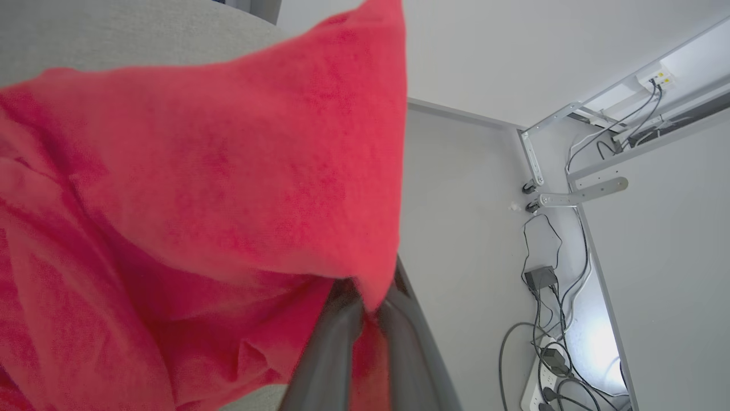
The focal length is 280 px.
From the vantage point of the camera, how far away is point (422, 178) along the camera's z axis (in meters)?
0.777

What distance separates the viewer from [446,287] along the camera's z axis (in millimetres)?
696

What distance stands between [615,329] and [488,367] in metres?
0.487

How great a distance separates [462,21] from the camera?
20.80 inches

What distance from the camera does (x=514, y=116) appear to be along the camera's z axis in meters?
0.874

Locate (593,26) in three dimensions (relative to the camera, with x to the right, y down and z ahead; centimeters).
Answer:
(50.1, -43.9, 58.9)

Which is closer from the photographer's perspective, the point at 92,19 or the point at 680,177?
the point at 92,19

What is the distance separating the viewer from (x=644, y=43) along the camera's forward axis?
648 millimetres

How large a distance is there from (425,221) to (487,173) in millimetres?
341

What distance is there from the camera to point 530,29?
0.575 meters

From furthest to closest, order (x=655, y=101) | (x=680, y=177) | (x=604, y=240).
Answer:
(x=655, y=101), (x=604, y=240), (x=680, y=177)

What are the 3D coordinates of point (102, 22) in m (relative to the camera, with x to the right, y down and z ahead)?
(-0.199, -0.155, 0.201)

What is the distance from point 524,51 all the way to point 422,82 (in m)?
0.235

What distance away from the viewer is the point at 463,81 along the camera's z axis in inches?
26.87

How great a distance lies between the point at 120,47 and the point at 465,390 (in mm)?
778

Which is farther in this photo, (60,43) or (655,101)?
(655,101)

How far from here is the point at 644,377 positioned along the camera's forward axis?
750 millimetres

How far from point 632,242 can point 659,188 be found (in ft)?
0.548

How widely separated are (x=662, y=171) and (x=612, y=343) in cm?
59.6

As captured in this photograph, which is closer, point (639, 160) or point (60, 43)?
point (60, 43)

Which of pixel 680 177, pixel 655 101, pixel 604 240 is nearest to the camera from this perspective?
pixel 680 177

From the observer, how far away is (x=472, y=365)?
657mm

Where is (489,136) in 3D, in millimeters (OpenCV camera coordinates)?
(437, -319, 985)
